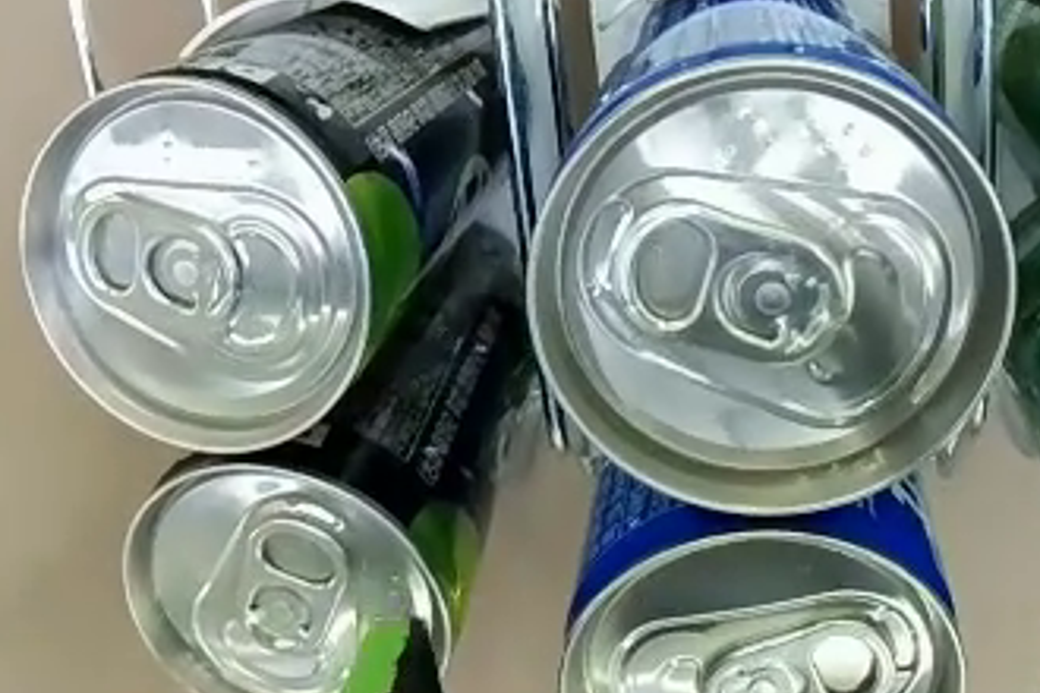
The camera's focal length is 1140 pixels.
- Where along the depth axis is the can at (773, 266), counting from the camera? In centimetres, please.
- 11.9cm
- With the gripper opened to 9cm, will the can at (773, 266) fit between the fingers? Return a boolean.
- true
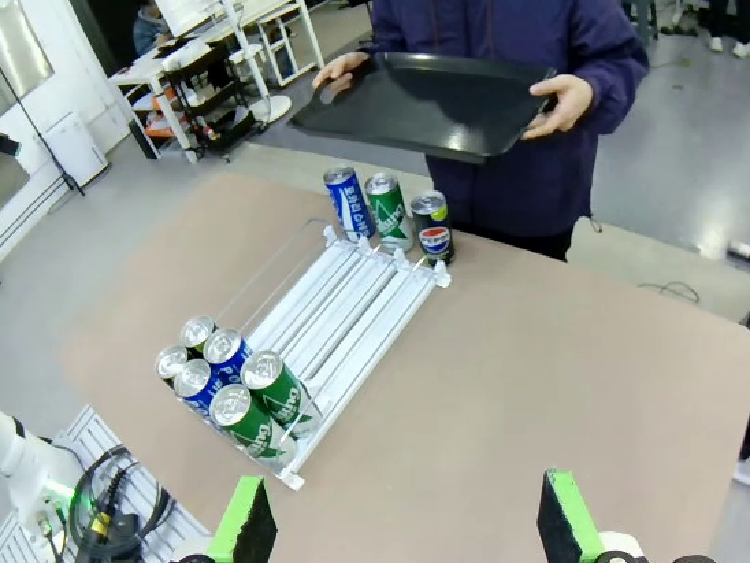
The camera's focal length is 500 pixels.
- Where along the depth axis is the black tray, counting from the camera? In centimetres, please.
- 62.3cm
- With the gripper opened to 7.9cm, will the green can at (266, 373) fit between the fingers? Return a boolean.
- true
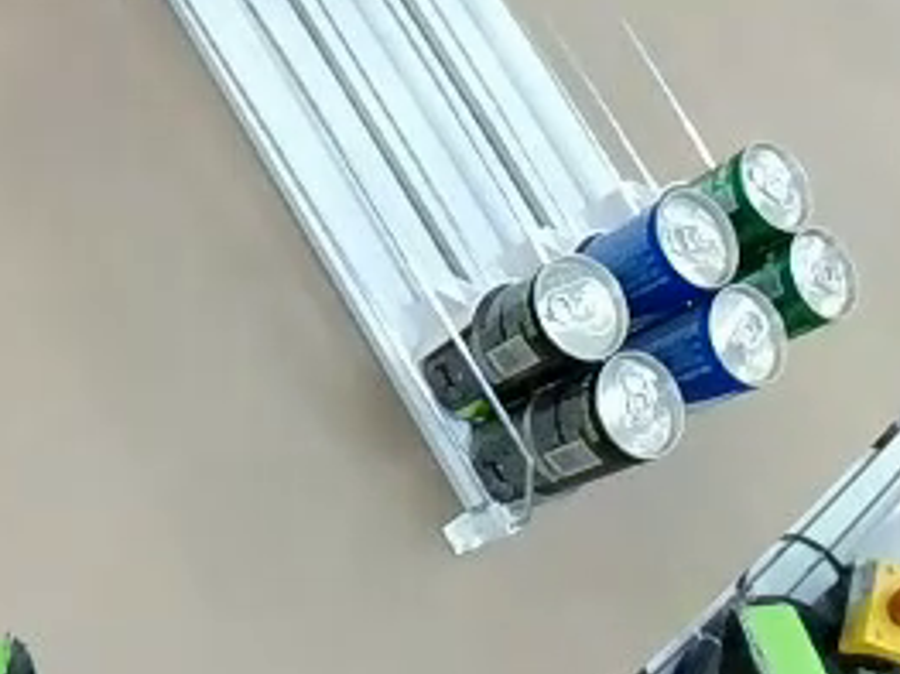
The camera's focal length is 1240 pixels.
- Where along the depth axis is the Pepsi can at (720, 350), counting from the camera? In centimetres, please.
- 56.9cm
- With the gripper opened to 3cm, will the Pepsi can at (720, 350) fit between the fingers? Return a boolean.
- false
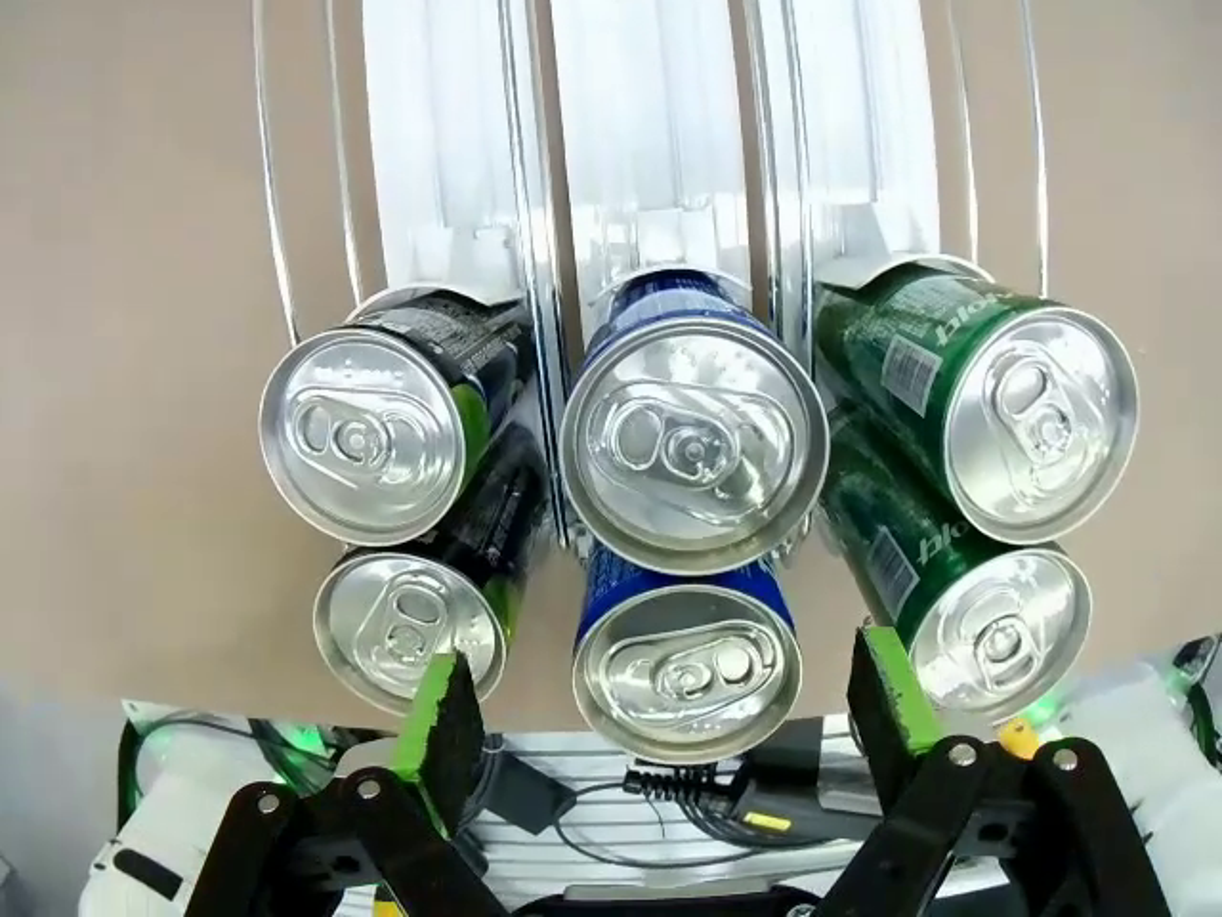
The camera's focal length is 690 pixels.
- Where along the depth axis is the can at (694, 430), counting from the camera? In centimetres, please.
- 12.9cm
